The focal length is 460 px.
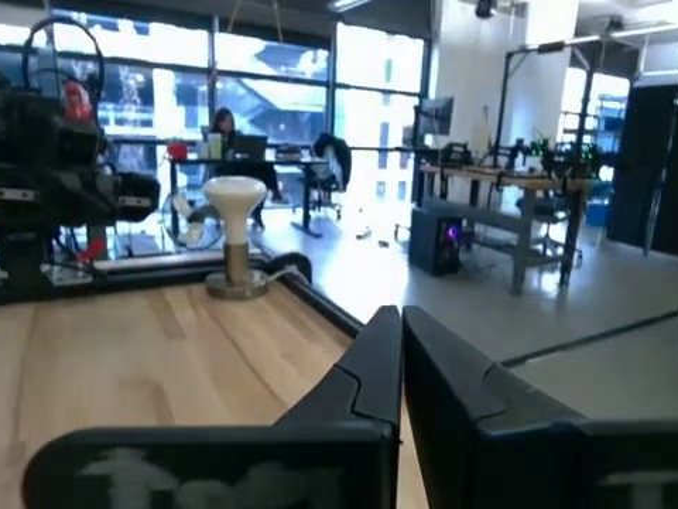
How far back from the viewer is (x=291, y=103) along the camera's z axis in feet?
16.17

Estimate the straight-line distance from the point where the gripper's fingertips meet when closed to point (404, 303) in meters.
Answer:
3.00

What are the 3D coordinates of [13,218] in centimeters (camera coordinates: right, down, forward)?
(-33.2, -3.7, 48.6)

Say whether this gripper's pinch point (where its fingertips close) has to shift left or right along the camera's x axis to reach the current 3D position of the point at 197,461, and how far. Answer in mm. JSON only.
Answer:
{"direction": "left", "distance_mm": 27}

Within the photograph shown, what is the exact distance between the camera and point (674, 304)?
3.17 meters

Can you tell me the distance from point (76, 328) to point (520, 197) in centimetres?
371.2

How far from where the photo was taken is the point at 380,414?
0.06 m

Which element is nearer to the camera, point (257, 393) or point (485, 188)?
point (257, 393)

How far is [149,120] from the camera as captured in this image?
174.48 inches

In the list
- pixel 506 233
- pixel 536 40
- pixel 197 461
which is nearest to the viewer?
pixel 197 461

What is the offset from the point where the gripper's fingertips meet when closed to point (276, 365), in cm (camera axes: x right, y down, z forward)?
(-8.6, 10.7, 41.3)

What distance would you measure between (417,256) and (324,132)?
2.01m

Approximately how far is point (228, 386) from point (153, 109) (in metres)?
4.54

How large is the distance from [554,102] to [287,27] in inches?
110.87

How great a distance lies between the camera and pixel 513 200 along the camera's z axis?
3.92m

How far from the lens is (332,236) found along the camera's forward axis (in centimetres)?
486.3

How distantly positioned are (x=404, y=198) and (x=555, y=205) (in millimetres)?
2078

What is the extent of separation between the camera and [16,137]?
53.6 centimetres

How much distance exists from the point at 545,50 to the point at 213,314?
486.5cm

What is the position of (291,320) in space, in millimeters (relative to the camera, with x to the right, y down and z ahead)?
(-65, 91, 648)

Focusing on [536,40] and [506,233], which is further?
[536,40]

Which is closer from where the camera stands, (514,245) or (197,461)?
(197,461)

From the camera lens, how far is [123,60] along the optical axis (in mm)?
4272

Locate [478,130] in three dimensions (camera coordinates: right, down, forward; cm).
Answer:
(142.5, -126.1, 460.4)

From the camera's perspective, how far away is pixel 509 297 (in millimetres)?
3214

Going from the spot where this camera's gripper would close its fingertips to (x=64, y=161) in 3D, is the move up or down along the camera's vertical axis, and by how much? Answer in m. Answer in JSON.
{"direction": "up", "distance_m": 0.121}

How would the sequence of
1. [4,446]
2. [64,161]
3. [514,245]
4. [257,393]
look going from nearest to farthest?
[4,446] < [257,393] < [64,161] < [514,245]
